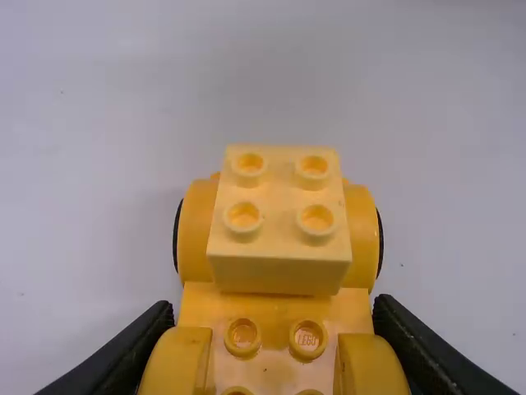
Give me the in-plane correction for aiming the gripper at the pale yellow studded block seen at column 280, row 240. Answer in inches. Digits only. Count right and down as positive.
(0.1, -1.3)
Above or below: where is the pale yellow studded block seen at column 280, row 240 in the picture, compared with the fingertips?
above
